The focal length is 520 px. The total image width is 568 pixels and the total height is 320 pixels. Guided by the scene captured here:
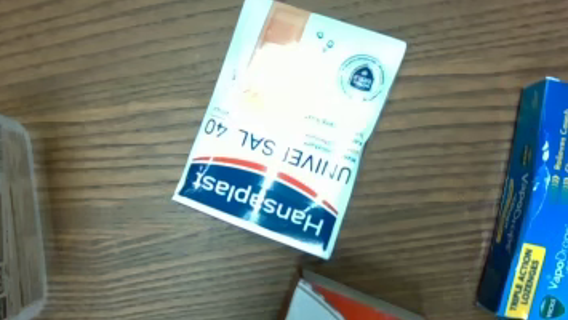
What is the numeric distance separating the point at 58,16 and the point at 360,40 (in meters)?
0.171

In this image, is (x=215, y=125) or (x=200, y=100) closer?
(x=215, y=125)

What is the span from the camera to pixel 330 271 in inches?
10.93

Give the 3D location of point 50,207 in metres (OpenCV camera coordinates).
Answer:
(-0.132, 0.027, 0.280)

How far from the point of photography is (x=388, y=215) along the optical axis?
0.915 ft

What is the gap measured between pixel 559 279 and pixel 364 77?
126mm

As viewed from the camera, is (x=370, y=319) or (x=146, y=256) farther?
(x=146, y=256)

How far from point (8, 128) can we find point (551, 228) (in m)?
0.265

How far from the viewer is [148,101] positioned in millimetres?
283

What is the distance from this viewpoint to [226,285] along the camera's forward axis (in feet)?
0.912

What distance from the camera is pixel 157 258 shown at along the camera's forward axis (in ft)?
0.915

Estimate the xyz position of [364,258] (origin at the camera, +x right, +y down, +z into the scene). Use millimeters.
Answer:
(41, 52, 278)

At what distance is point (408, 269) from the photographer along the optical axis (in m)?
0.278

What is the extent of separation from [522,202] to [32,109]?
260mm

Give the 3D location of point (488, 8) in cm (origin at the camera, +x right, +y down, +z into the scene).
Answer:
(10.7, -8.0, 28.3)

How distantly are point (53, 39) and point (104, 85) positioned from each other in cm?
4.1

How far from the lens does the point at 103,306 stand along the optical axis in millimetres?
278

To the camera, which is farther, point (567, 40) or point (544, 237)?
point (567, 40)

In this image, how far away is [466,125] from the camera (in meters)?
0.281

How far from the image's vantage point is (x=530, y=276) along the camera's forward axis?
0.246 m

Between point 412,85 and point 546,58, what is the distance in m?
0.070
